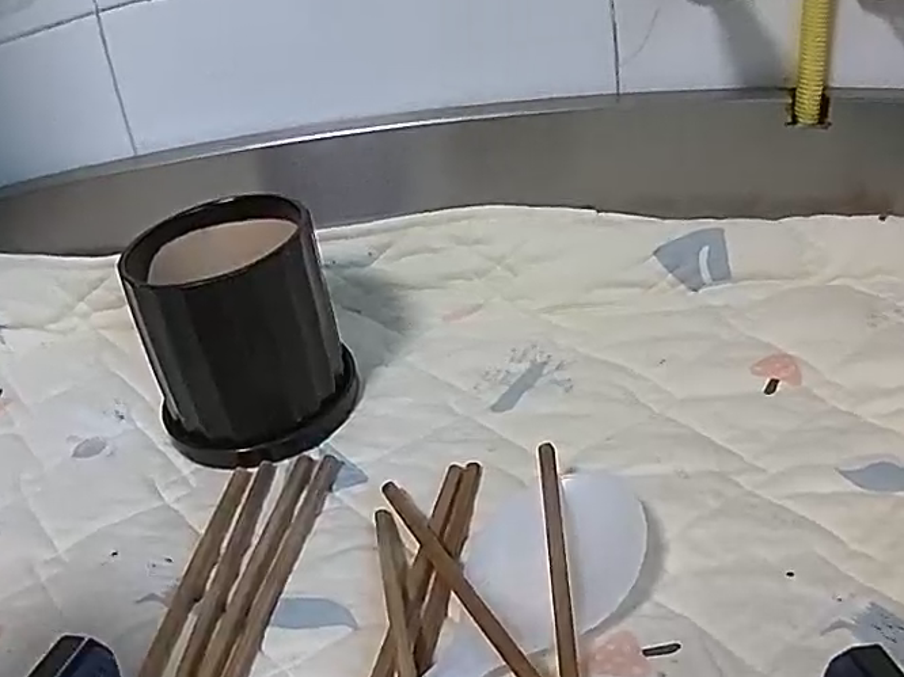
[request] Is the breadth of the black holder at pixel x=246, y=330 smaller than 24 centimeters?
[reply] Yep.
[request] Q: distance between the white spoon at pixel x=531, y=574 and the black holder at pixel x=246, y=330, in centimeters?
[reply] 17.6 centimeters.
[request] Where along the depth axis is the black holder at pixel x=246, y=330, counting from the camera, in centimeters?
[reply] 38.9 centimeters.
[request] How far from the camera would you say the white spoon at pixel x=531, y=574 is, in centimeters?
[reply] 34.0 centimeters.
